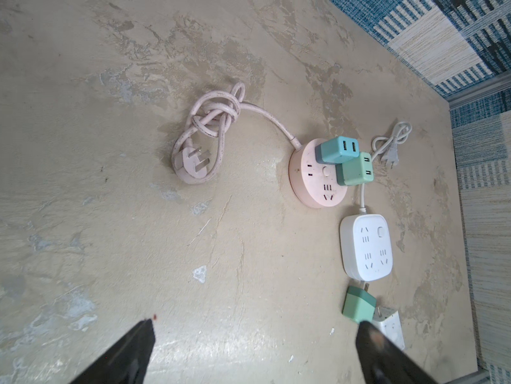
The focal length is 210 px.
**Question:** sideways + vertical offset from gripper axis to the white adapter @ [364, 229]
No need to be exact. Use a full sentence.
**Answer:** The gripper should go 18 cm to the right and 13 cm down.

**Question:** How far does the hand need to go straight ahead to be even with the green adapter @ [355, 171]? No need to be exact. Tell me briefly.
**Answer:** Roughly 22 cm.

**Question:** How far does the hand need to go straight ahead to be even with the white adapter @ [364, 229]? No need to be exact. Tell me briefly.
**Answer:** Roughly 22 cm.

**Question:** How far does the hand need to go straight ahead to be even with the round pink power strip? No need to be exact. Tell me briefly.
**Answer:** Roughly 22 cm.

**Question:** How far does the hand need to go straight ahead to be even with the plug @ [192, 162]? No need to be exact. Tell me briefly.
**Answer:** Roughly 16 cm.

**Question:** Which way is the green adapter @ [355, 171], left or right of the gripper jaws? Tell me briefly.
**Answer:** Right, no doubt.

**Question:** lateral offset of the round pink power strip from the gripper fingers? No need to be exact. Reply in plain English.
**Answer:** 9 cm to the right to line up with the round pink power strip.

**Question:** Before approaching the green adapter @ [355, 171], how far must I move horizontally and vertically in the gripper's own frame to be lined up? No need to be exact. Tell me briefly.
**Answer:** You'd move 15 cm to the right and 3 cm down.

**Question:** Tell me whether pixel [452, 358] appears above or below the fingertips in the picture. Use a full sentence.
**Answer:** In the picture, pixel [452, 358] is below the fingertips.

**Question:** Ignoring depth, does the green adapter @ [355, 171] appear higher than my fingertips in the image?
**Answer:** Yes.

